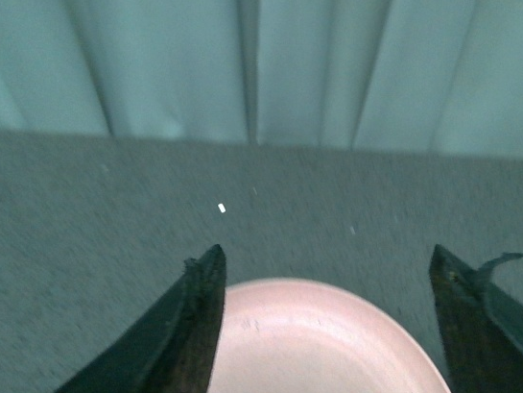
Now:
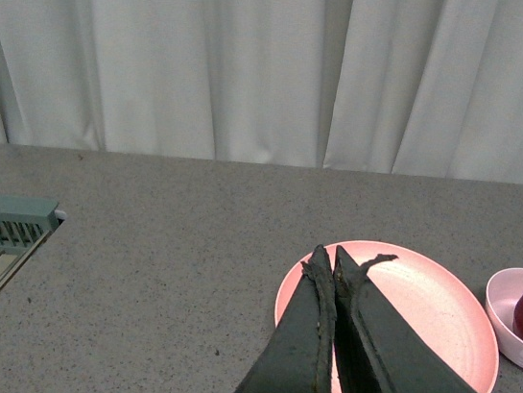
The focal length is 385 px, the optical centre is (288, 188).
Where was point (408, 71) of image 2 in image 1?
out of view
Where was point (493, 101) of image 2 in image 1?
[500, 41]
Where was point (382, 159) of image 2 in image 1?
[339, 127]
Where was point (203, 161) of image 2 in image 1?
[91, 138]
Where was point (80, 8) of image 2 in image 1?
out of view
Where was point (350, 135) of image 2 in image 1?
[288, 98]
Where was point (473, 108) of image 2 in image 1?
[469, 52]
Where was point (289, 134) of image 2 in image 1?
[201, 97]
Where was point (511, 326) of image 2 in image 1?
out of view
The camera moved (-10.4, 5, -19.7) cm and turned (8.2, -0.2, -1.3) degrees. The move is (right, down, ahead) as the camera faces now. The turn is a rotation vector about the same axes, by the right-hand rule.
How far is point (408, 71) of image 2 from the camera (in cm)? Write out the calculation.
Match in image 1: out of view, so can't triangulate
Depth: about 60.4 cm
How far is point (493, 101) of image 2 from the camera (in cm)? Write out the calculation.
Match in image 1: (500, 41)
Lens distortion: small
Corrected for the turn = (500, 41) rotated by (-8.2, 0.2, 1.3) degrees = (495, 106)
Shift in y = 106 - 101 = 5 px, too small to triangulate
Depth: about 62.2 cm
